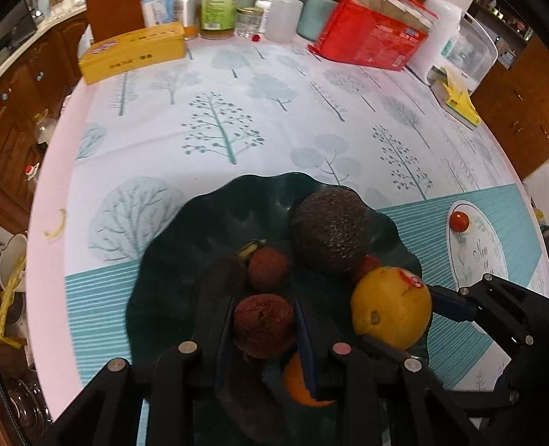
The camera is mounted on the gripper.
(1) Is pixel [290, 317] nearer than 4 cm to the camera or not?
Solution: nope
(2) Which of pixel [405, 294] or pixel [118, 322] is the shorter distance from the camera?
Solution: pixel [405, 294]
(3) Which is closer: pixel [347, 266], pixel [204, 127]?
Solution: pixel [347, 266]
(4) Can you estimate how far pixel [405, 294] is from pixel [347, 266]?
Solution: 4.7 cm
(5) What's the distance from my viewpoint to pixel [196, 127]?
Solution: 23.7 cm
